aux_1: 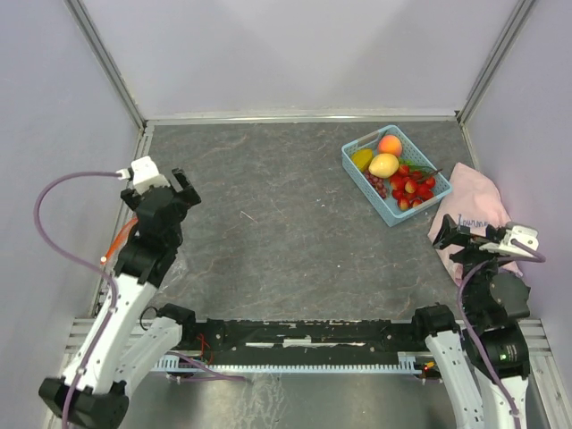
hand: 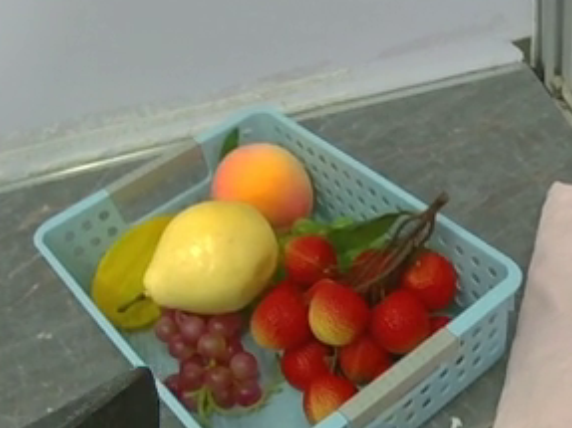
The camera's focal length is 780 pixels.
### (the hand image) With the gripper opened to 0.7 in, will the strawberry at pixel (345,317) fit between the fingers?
no

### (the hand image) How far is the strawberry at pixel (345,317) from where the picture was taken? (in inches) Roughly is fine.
19

